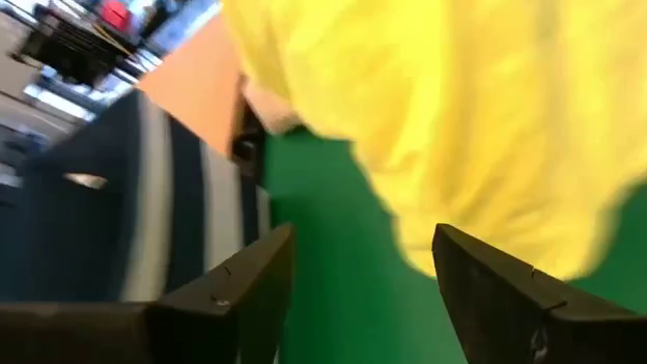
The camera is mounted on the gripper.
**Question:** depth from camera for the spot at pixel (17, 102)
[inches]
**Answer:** about 125.9 inches

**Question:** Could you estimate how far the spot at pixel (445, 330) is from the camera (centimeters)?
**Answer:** about 33.3 centimeters

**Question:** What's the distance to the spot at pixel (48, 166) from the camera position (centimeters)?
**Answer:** about 46.6 centimeters

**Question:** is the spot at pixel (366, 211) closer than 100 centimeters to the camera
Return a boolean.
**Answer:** true

